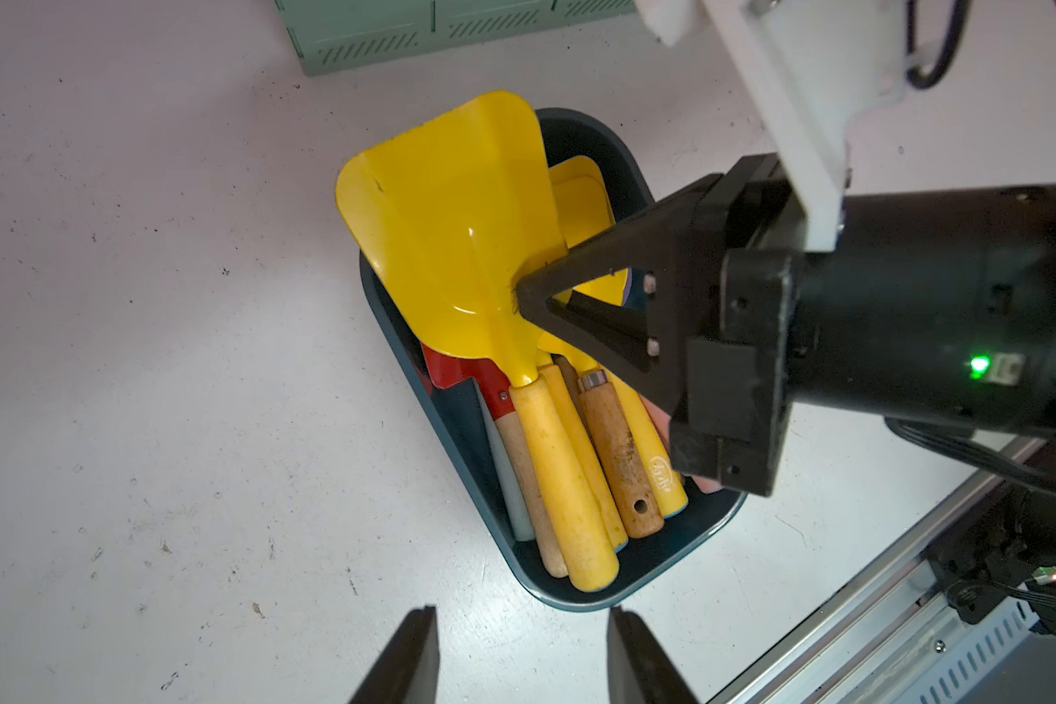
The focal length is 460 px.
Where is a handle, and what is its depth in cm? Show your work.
Location: (569, 499)
Edge pixels: (531, 383), (600, 589)
Span in the image = √((600 − 531)² + (589 − 383)²) = 217 px
Physical span ≈ 10.8 cm
Depth = focal length × physical span ÷ span in the image = 460 × 10.8 ÷ 217 = 22.9 cm
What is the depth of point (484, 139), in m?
0.17
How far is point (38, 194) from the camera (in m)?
0.26
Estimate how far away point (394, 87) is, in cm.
29.6
